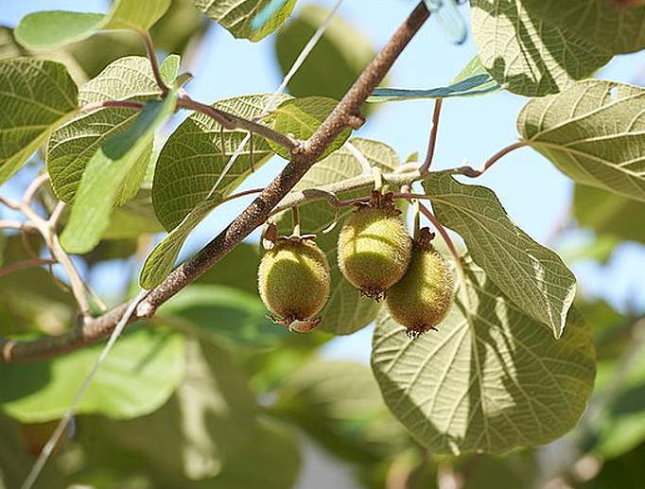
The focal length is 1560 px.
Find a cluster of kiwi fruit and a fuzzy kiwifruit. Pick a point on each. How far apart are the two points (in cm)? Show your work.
Cluster of kiwi fruit: pixel (362, 268), depth: about 71.5 cm
Fuzzy kiwifruit: pixel (422, 289), depth: about 72.9 cm
Difference in the image plane: about 3.0 cm
Depth difference = 72.9 - 71.5 = 1.4 cm
Total distance = sqrt(difference in the image plane^2 + depth difference^2) = sqrt(3.0^2 + 1.4^2) = 3.3 cm
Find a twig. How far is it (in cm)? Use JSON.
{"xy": [237, 122], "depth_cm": 69.2}
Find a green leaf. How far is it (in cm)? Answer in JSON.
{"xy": [483, 375], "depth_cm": 87.7}
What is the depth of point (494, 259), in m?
0.75
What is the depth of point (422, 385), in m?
0.89
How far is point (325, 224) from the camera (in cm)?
84.6
